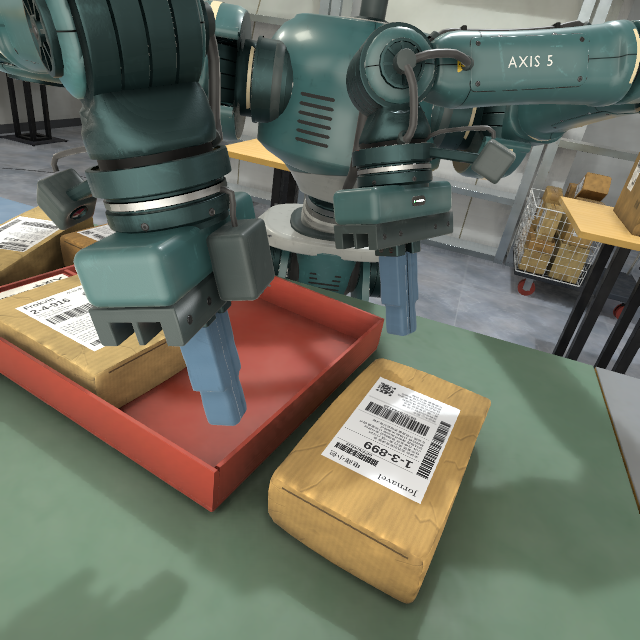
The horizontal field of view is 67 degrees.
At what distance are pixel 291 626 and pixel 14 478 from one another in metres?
0.226

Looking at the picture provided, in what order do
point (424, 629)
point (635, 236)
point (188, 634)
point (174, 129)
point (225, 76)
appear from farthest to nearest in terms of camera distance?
point (635, 236)
point (225, 76)
point (424, 629)
point (188, 634)
point (174, 129)

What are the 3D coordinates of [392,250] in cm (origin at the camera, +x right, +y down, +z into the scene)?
(6.2, -6.0, 41.2)

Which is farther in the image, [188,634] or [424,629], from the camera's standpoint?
[424,629]

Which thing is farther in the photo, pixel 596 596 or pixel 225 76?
pixel 225 76

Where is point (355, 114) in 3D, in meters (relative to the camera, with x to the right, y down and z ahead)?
(0.048, -0.276, 0.645)

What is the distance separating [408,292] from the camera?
0.432 meters

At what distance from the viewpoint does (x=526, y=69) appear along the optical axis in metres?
0.386

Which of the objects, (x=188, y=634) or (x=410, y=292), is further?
(x=410, y=292)

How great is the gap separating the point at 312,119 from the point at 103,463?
514 mm

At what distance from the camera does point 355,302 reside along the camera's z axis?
0.686m

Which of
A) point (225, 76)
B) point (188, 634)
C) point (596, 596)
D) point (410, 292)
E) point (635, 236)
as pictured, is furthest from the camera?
point (635, 236)

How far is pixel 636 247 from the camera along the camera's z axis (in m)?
1.455

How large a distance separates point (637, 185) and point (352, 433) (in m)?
1.712

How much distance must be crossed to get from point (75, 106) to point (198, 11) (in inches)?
232.16

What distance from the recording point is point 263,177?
3.805 m

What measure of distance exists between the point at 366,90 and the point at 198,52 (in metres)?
0.189

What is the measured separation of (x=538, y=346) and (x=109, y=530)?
2334 millimetres

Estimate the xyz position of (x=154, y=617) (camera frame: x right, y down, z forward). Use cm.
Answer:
(-9.8, 17.5, 28.4)

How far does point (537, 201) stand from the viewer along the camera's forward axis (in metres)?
3.052

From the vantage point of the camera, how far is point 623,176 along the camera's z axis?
3.952 meters

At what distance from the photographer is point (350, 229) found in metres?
0.389

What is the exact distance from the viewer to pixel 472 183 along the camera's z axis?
3322 millimetres
